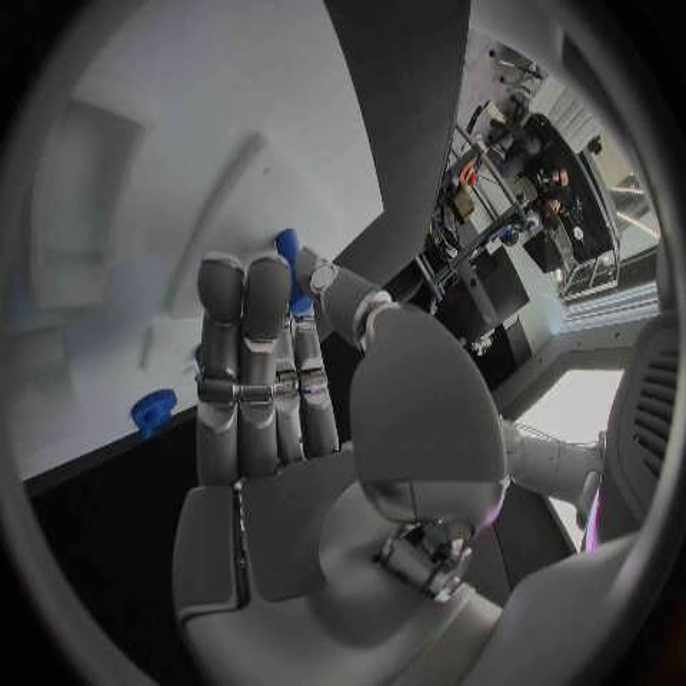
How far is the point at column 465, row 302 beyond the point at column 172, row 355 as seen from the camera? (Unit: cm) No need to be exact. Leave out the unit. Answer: 82
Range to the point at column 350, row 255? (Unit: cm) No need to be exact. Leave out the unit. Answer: 25
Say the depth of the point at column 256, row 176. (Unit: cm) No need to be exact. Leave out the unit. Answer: 8
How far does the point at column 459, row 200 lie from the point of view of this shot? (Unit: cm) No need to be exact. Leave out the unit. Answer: 84
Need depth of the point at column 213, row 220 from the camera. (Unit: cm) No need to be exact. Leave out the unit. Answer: 8
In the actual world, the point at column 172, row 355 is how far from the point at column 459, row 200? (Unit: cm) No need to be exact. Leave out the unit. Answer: 127
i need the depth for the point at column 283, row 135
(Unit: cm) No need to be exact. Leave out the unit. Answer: 7
